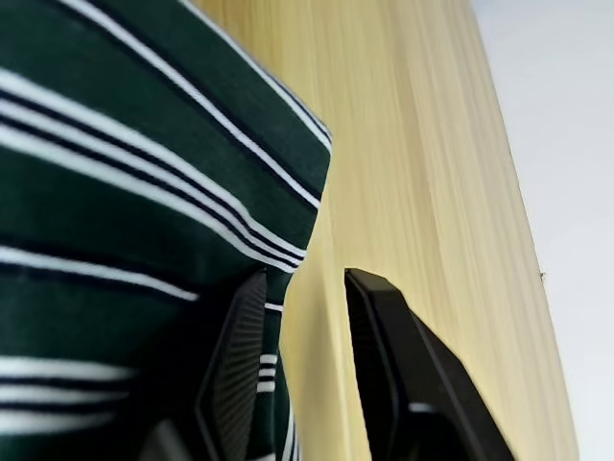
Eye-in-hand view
What distance is the striped T-shirt near (115,172) from the camera at, in cm? Number only. Answer: 7.4
What is the depth value of pixel (39,313), in cm? Number only. Answer: 6.2
Is pixel (41,324) less than 2.9 centimeters out from the lens? Answer: No.
In terms of distance from the camera, by what margin does pixel (318,247) exceed pixel (197,115), in cm? Number only. Answer: 4.3
How much farther than pixel (284,415) is pixel (389,104) from the camera, in cm? Number only. Answer: 11.5
What distance separates pixel (315,135) from the camera, in cm? Number only. Answer: 13.0
